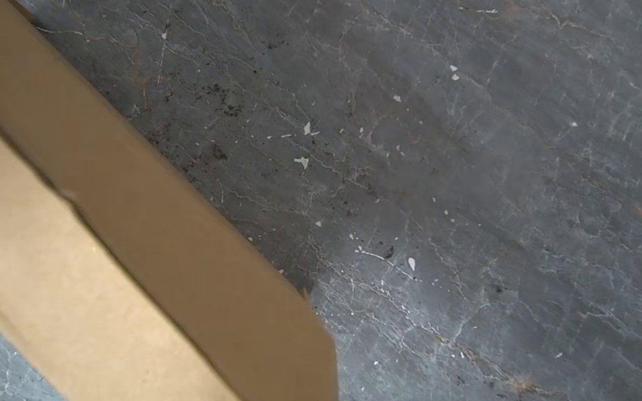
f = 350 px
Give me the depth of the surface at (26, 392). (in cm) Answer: roughly 23.7 centimetres
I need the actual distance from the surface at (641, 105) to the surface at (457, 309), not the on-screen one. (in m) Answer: roughly 0.231 metres
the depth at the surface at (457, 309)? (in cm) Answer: roughly 26.7 centimetres
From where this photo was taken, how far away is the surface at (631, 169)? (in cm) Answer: roughly 29.3 centimetres
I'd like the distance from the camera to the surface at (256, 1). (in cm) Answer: roughly 28.5 centimetres
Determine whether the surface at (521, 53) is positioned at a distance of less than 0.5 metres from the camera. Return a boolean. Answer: true
